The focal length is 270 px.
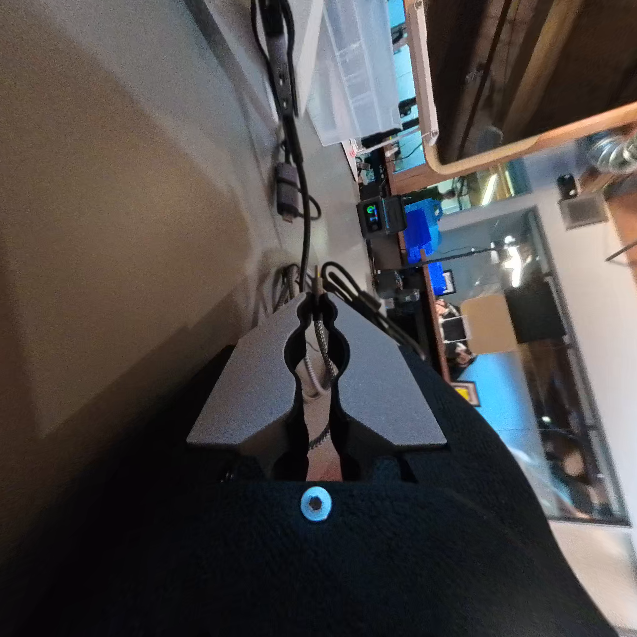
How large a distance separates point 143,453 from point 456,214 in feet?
14.912

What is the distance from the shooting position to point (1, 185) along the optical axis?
6.2 cm

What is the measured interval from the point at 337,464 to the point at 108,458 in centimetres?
19.4

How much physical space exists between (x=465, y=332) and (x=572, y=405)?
8.892 ft

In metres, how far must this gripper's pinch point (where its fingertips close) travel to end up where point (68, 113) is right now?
0.114

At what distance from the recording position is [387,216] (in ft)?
1.857

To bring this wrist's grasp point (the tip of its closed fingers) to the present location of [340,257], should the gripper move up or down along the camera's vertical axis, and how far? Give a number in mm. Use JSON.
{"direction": "up", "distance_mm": 69}

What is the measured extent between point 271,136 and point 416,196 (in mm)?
3509

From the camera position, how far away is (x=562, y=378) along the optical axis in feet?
10.520

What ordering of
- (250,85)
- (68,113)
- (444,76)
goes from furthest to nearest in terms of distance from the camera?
(444,76)
(250,85)
(68,113)

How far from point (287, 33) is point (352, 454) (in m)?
0.191

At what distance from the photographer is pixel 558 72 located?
2.771 metres

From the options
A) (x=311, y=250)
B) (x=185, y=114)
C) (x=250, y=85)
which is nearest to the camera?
(x=185, y=114)

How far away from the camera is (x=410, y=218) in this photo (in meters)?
1.958

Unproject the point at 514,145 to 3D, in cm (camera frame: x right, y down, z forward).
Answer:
(39.1, -34.5, 53.3)

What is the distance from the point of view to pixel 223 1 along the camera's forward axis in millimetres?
124

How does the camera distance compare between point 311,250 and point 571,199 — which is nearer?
point 311,250

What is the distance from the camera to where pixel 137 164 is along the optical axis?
0.316 feet

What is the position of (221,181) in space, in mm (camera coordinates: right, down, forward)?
(-51, -72, 141)

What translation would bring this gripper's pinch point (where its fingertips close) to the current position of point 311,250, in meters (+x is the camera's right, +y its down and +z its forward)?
(-0.007, -0.051, 0.101)

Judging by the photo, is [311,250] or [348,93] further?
[348,93]

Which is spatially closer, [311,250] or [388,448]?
[388,448]

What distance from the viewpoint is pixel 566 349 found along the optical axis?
3.230 m

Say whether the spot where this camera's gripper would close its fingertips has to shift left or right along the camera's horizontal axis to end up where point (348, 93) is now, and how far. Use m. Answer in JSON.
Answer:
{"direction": "right", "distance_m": 0.033}

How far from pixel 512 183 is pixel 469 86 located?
4.615 ft

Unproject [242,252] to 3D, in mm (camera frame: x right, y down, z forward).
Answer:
(-42, -37, 148)

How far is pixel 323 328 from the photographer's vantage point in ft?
0.765
